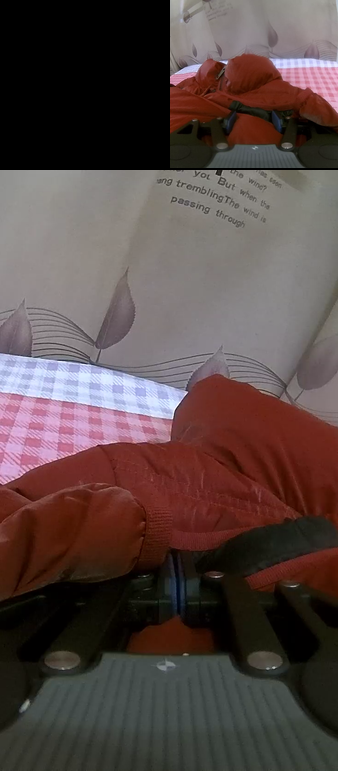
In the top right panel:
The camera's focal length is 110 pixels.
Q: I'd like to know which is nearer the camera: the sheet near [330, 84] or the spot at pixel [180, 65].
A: The sheet near [330, 84].
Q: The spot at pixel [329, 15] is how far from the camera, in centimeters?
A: About 22.8 centimeters.
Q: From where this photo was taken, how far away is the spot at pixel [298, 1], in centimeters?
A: About 23.5 centimeters.
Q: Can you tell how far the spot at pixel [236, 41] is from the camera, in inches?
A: About 16.5 inches.
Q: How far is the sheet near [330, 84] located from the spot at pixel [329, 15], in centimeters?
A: About 21.2 centimeters.
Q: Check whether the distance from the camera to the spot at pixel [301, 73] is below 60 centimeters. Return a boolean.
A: True
